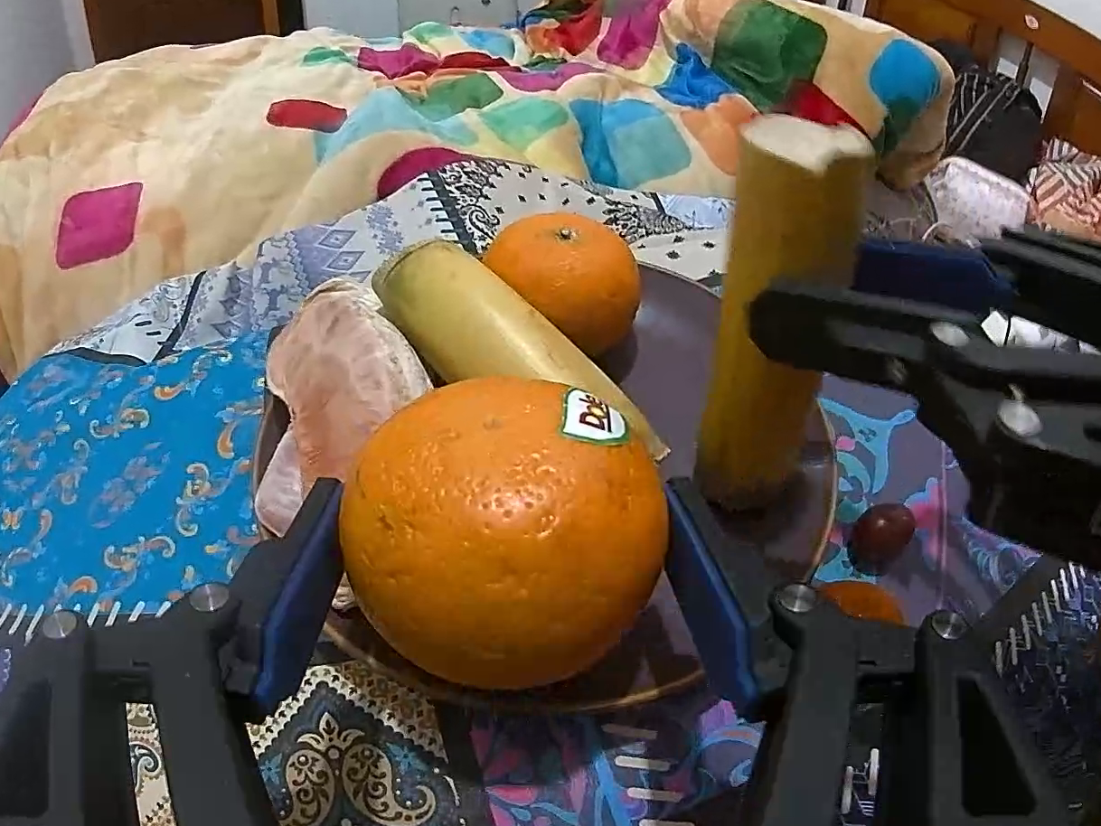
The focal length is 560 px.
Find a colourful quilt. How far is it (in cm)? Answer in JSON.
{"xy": [150, 167], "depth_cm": 41.8}
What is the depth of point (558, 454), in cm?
9.1
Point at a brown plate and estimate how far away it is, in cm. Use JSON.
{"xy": [663, 367], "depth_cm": 21.4}
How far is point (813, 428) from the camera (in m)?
0.17
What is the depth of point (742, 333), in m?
0.12
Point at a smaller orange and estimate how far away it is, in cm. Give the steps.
Location: (567, 265)
Endpoints: (518, 220), (633, 321)
Span in pixels = sqrt((633 - 518)**2 + (321 - 220)**2) = 153 px
Actual span ~ 5.7 cm
Depth = focal length * actual span / span in pixels = 560 * 5.7 / 153 = 20.9 cm
